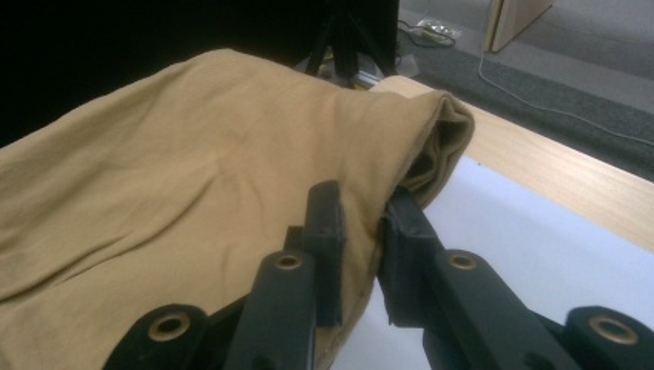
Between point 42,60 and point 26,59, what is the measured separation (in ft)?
0.094

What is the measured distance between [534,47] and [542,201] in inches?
63.74

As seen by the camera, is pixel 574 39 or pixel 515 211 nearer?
pixel 515 211

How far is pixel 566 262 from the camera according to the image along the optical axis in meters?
0.277

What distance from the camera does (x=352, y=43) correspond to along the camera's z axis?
1424 millimetres

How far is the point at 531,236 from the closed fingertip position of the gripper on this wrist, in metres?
0.255

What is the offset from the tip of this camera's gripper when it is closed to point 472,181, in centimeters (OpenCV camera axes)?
(14.0, -1.0, 22.8)

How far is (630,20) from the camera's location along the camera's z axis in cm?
160.6

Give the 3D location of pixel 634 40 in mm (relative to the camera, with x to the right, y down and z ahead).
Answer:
(1397, -654, 1514)

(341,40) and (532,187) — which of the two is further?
(341,40)

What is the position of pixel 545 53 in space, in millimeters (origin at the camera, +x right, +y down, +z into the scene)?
(1010, -609, 1536)

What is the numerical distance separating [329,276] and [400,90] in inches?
17.49

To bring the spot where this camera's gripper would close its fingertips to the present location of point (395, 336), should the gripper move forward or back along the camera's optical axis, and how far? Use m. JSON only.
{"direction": "forward", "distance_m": 0.147}

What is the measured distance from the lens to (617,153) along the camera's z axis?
3.797ft

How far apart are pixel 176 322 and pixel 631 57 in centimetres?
202.4

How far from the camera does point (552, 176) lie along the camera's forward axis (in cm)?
35.5

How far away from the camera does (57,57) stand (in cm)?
86.5

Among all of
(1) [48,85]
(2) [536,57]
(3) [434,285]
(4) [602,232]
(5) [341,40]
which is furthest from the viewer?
(2) [536,57]

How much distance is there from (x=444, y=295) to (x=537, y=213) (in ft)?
0.994

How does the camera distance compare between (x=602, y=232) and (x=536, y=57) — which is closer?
(x=602, y=232)

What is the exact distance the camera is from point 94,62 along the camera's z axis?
92.8cm

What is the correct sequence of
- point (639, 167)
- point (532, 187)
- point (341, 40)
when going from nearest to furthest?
point (532, 187)
point (639, 167)
point (341, 40)

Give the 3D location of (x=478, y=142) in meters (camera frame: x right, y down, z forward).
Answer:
(0.181, -0.050, 0.398)

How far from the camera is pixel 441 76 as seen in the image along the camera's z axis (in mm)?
1520

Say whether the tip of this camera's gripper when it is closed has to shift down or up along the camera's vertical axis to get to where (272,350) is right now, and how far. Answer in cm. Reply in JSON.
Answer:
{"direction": "down", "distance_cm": 1.7}

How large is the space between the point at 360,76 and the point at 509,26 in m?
0.721

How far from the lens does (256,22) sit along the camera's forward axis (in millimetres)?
1211
